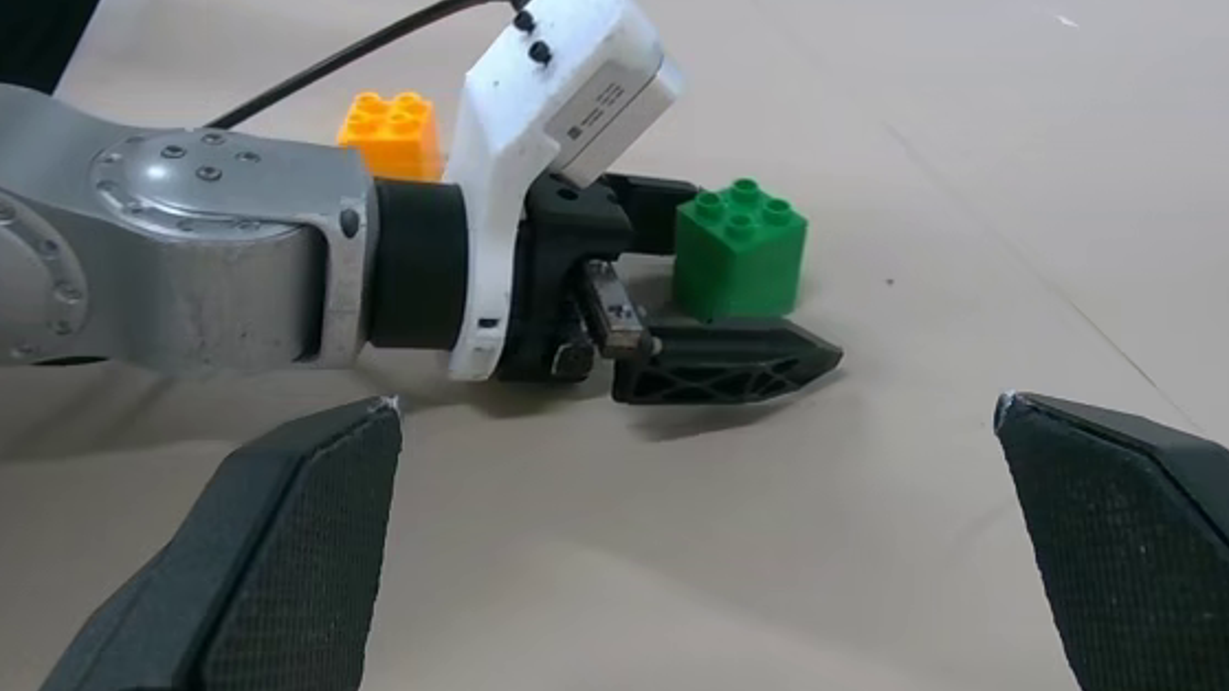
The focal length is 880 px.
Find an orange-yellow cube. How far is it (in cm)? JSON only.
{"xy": [392, 135], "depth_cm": 31.2}
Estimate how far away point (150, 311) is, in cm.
19.8
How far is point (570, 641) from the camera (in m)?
0.201
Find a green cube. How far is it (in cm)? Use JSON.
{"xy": [739, 262], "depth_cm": 26.6}
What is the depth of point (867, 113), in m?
0.411
